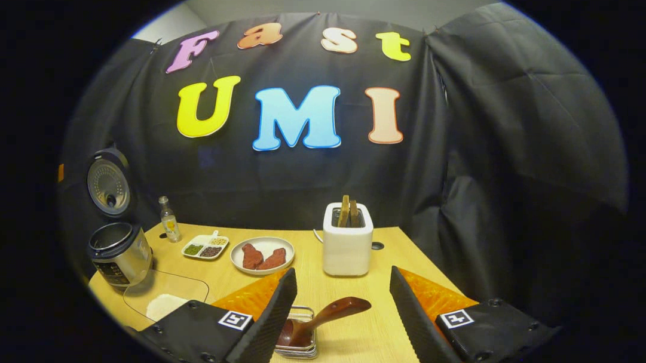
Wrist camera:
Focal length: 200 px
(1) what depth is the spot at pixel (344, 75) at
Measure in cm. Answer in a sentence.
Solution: The camera sees the spot at pixel (344, 75) at a depth of 73.8 cm.
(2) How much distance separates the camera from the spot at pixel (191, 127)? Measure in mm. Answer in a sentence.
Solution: The spot at pixel (191, 127) sits 686 mm from the camera.
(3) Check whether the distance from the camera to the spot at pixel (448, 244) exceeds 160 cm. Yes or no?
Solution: no
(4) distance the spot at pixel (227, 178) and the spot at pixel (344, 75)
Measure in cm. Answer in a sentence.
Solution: The distance of the spot at pixel (227, 178) from the spot at pixel (344, 75) is about 72.0 cm.
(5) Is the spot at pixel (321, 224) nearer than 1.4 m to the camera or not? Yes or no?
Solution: yes
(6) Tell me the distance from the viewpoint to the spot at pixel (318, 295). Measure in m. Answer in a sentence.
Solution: The estimated depth of the spot at pixel (318, 295) from the camera is 0.363 m.
